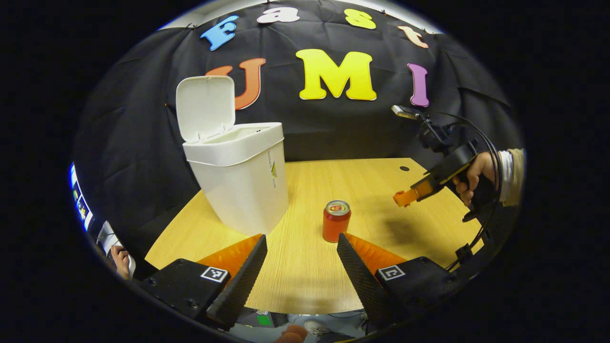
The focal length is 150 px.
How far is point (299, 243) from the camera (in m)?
0.344
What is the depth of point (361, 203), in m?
0.460
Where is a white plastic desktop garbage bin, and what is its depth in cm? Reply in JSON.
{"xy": [243, 190], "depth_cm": 27.8}
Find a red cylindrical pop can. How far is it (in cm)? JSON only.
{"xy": [336, 221], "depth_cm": 29.8}
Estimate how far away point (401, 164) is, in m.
0.675
